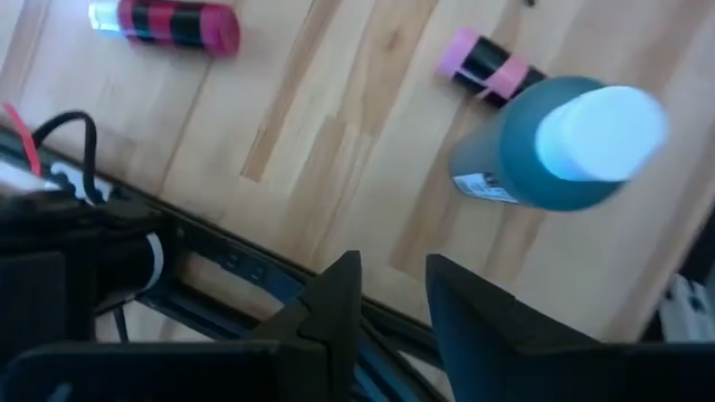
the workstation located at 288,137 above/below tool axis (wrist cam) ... up: 0.3 in
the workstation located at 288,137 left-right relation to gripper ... left
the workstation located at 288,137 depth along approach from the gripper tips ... 7.1 in
